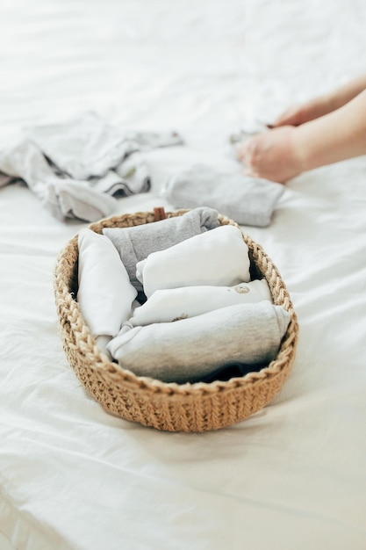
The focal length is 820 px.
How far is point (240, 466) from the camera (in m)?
0.822
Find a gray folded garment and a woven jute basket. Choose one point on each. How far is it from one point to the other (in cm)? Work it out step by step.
Gray folded garment: pixel (202, 342), depth ~ 82.4 cm
Woven jute basket: pixel (154, 391), depth ~ 79.0 cm
Offset across the image ~ 6.5 cm
Depth offset = 82.4 - 79.0 = 3.4 cm
Total distance = sqrt(offset across the image**2 + depth offset**2) = sqrt(6.5**2 + 3.4**2) = 7.3 cm
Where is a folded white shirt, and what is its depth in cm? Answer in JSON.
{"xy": [196, 301], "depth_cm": 89.1}
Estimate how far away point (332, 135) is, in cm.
119.3
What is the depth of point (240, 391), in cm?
79.7
